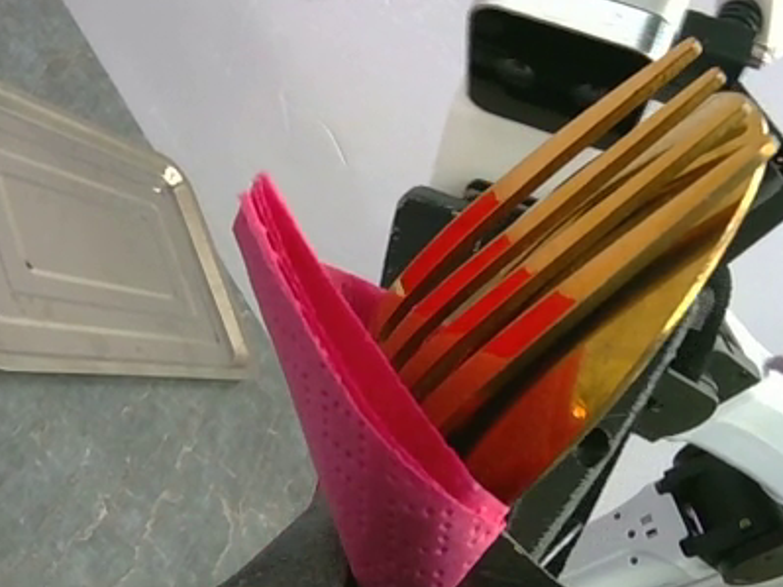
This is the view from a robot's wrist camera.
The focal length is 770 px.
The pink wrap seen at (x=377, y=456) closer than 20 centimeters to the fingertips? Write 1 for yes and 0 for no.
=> 1
